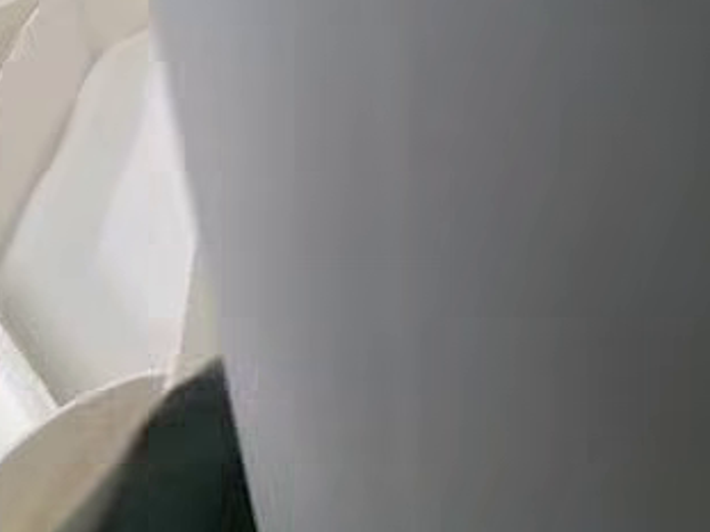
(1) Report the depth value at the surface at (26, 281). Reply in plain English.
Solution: It's 257 millimeters away.
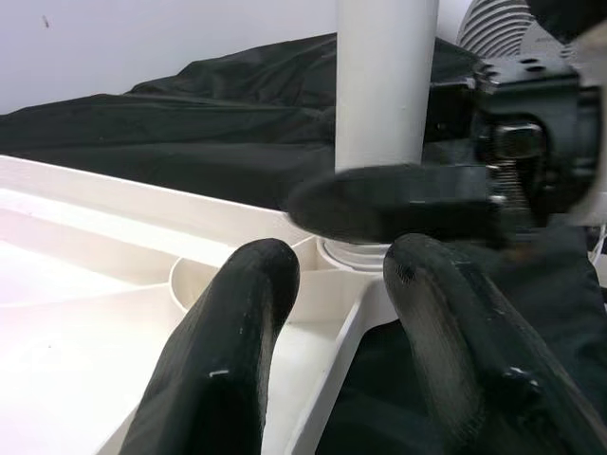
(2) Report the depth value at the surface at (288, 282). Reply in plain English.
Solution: It's 95 millimeters away.
